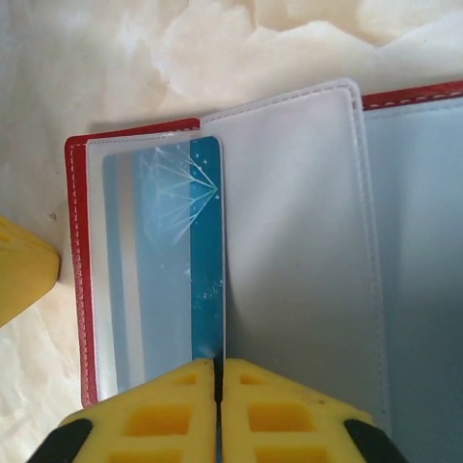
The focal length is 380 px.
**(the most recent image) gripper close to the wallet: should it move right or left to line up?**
right

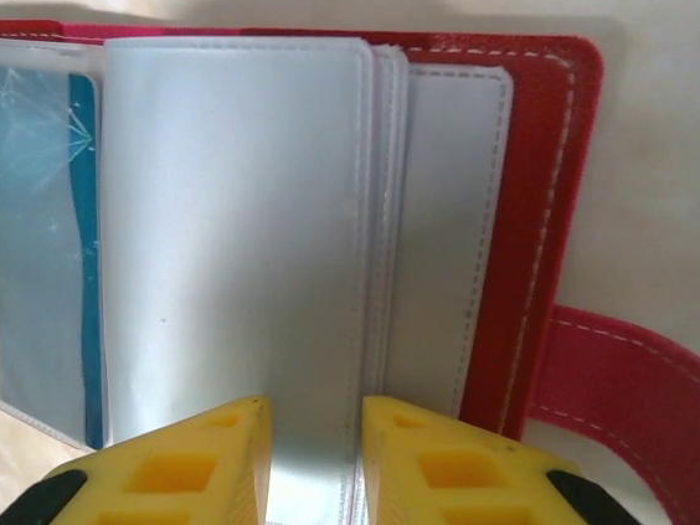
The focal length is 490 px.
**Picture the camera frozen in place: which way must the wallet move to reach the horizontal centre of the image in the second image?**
right

